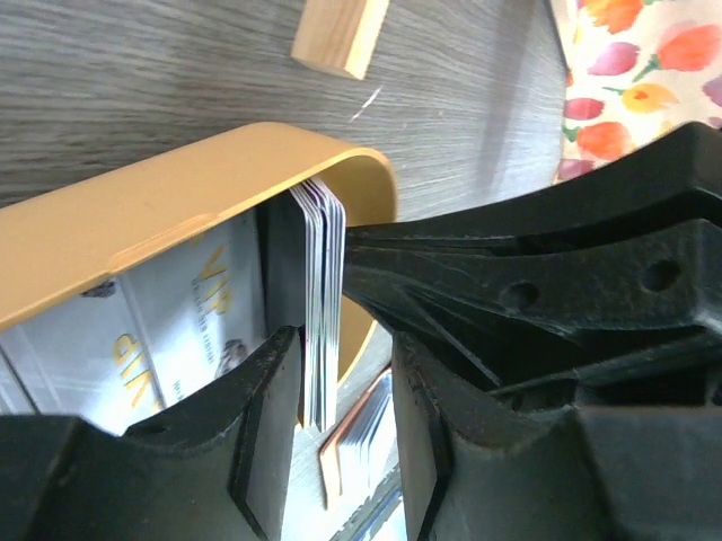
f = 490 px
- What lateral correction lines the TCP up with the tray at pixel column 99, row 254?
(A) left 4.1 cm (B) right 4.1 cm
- A
